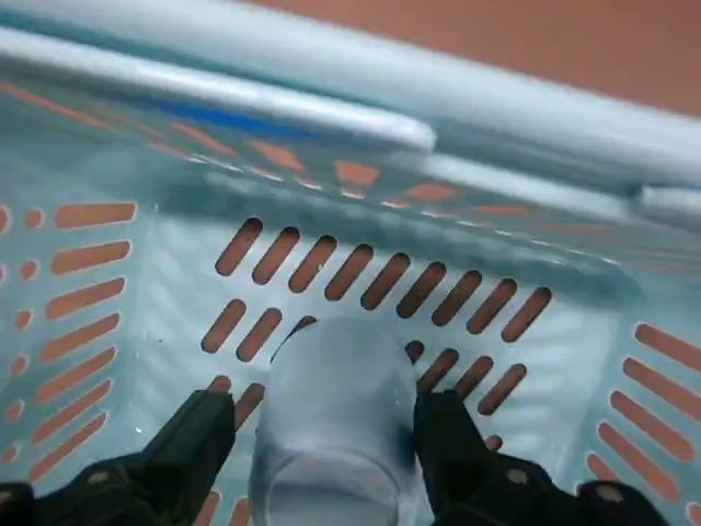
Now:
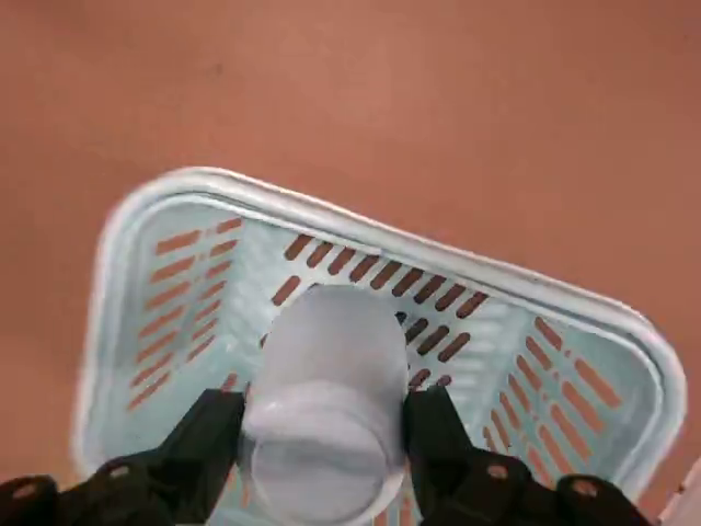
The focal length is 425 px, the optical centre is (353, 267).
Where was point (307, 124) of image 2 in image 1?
hidden
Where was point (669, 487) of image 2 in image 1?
out of view
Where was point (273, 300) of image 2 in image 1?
[203, 345]
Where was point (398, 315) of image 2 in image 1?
[409, 347]
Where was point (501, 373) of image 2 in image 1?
[583, 422]
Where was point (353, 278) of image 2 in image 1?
[332, 295]
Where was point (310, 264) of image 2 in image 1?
[259, 278]
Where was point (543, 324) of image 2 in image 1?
[658, 335]
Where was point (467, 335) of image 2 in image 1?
[521, 368]
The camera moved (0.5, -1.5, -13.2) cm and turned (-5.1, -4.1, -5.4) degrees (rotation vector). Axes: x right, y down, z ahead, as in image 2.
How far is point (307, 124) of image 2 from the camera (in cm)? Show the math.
Same point in image 1: hidden, so can't triangulate
Estimated depth ≈ 31.6 cm
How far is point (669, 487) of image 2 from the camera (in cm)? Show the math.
Same point in image 1: out of view, so can't triangulate
Estimated depth ≈ 36.9 cm
